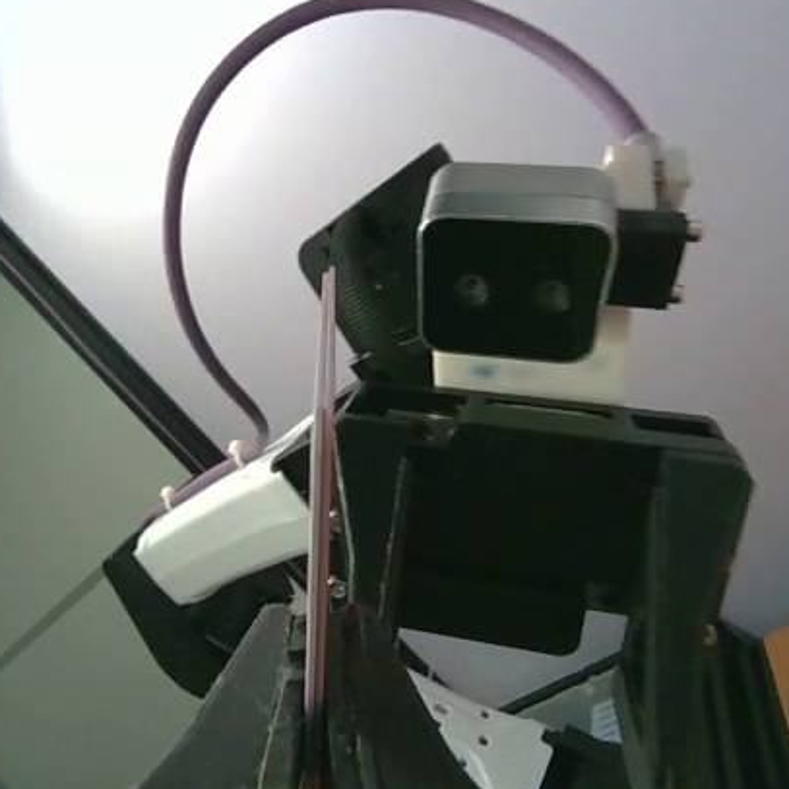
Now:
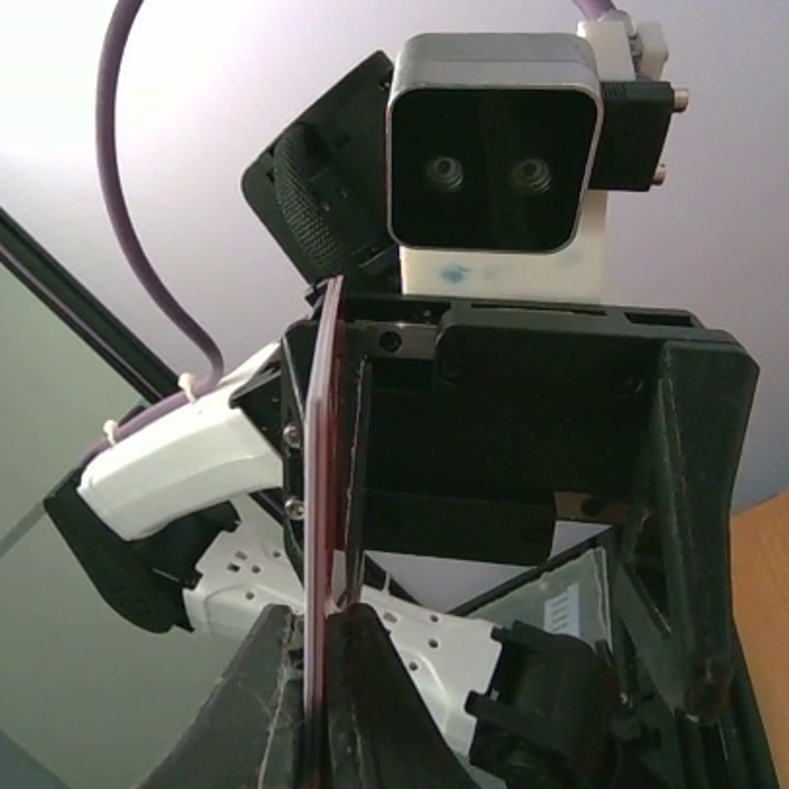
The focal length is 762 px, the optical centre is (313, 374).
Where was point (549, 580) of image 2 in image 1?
[596, 684]
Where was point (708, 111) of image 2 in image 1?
[751, 226]
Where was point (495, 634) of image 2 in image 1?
[546, 737]
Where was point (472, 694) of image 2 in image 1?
out of view
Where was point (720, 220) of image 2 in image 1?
[765, 329]
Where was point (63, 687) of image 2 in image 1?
[96, 767]
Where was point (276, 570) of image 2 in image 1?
hidden
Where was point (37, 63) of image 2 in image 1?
[118, 167]
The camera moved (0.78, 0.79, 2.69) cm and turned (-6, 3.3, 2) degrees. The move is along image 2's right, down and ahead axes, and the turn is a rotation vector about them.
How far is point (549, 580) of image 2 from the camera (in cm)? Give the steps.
In image 1: (596, 684)
Lens distortion: small
With the camera's turn undone = (596, 684) rotated by (6, -3.3, -2) degrees = (547, 581)
Disparity in x = 547 − 549 = -2 px, too small to triangulate
Estimated depth ≈ 73.0 cm
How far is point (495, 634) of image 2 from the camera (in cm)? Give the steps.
In image 1: (546, 737)
Lens distortion: small
With the camera's turn undone = (546, 737) rotated by (6, -3.3, -2) degrees = (501, 632)
Disparity in x = 501 − 495 = 6 px, too small to triangulate
Estimated depth ≈ 44.7 cm
